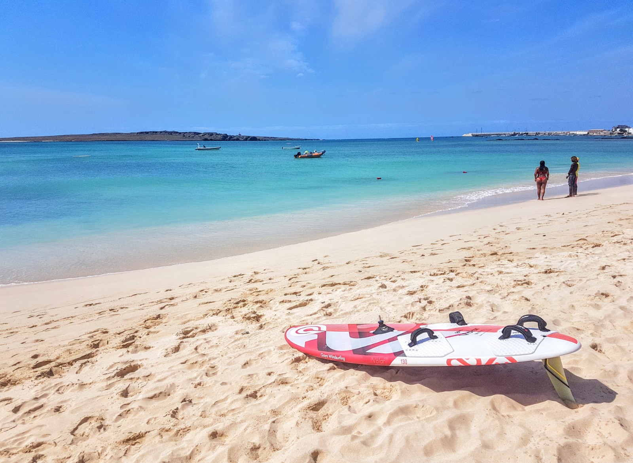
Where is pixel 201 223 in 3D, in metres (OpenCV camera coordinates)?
(-3.77, -0.25, 12.48)

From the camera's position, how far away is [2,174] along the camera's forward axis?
100ft

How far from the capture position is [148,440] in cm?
278

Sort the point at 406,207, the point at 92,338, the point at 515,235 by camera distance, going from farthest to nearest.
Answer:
the point at 406,207, the point at 515,235, the point at 92,338

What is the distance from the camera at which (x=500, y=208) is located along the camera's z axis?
12500 millimetres

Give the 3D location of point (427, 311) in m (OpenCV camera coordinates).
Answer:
(1.31, 0.94, 4.48)

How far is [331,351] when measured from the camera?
361 cm

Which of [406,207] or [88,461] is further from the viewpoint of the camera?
[406,207]

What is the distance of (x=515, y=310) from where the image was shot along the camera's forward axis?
428cm

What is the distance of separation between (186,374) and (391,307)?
2.46m

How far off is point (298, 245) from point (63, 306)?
4.82m

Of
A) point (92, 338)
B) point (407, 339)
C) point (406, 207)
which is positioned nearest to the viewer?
point (407, 339)

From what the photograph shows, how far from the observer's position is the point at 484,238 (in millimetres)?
8031

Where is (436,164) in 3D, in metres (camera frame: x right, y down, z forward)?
(11.09, -6.16, 34.97)

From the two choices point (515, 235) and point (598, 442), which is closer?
point (598, 442)

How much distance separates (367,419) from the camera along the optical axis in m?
2.80

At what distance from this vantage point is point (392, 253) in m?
7.44

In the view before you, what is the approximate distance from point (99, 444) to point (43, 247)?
29.0 ft

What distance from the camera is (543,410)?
2777 mm

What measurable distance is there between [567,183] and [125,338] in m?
22.0

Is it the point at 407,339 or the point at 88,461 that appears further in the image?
the point at 407,339

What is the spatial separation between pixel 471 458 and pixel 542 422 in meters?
0.67

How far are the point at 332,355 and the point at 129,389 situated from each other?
1861 mm
